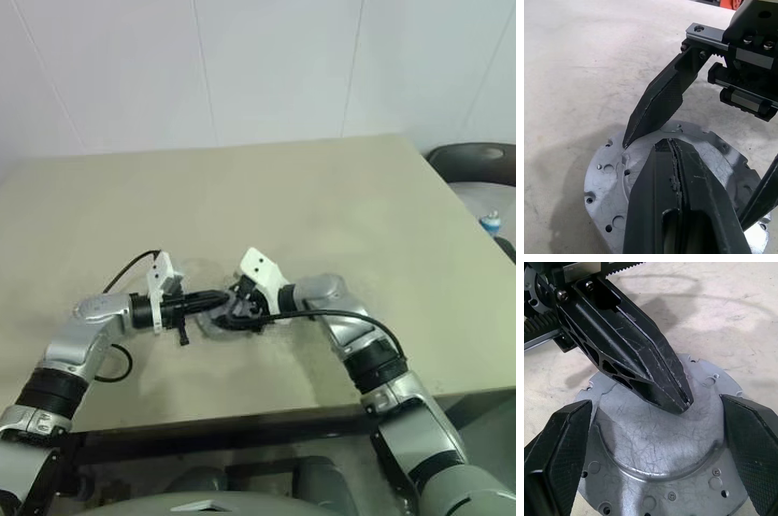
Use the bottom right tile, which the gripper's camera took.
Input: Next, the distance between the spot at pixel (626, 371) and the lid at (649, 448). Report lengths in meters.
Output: 0.036
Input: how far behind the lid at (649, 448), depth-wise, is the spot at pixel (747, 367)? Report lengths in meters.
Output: 0.065
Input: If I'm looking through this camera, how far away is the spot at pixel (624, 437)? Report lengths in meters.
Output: 0.097
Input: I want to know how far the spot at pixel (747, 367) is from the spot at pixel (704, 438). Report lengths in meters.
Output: 0.088
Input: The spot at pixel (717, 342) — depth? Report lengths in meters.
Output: 0.175
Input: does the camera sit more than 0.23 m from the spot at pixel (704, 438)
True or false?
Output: false
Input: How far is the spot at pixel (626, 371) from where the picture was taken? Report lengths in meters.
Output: 0.095
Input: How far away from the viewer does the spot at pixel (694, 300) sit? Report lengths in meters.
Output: 0.207
